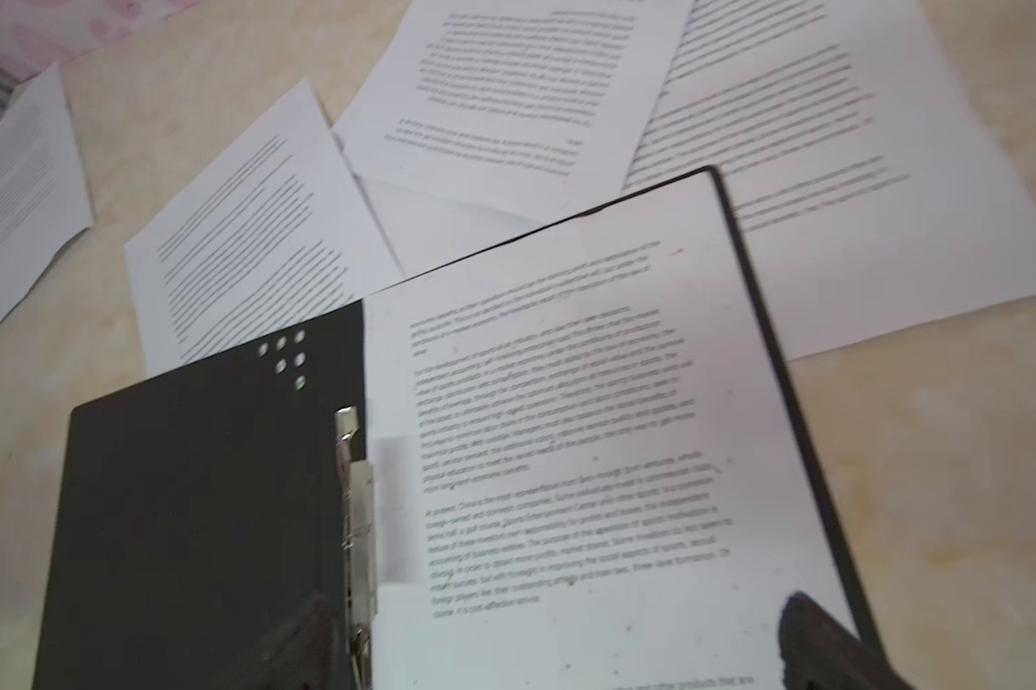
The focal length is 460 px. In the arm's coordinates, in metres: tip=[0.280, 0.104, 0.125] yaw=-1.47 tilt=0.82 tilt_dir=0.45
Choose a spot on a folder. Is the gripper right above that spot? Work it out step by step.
Folder: pixel (225, 497)
Spot straight below the gripper: (639, 563)
Error right in the image ≈ -0.251 m
Error up in the image ≈ 0.028 m
Image right, in the arm's axes = (cos(yaw), sin(yaw)) = (cos(-1.47), sin(-1.47)) = (0.101, -0.995)
Image up, in the arm's axes = (-sin(yaw), cos(yaw)) = (0.995, 0.101)
Move = error right × image right + error up × image up = -0.251 × (0.101, -0.995) + 0.028 × (0.995, 0.101) = (0.003, 0.253) m
Goal = tip + move = (0.280, 0.104) + (0.003, 0.253) = (0.283, 0.357) m
Length of the move = √(0.003² + 0.253²) = 0.253 m
Lined up (within 0.02 m)? 0.253 ≥ 0.02, so no
